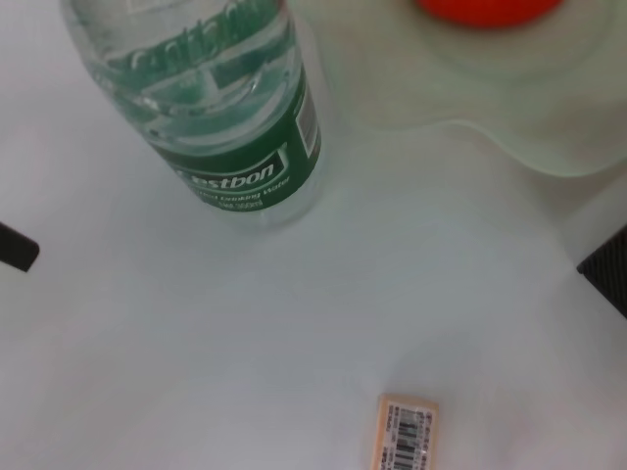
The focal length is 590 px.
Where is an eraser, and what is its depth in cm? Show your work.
Pixel: (406, 431)
Opposite edges: (377, 431), (436, 436)
Apparent size = √((436 − 377)² + (436 − 431)²) = 59 px
Physical size ≈ 2.1 cm
Distance = focal length × physical size ÷ apparent size = 590 × 2.1 ÷ 59 = 21.0 cm
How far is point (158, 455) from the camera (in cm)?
23.5
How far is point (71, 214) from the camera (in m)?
0.271
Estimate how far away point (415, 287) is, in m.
0.244
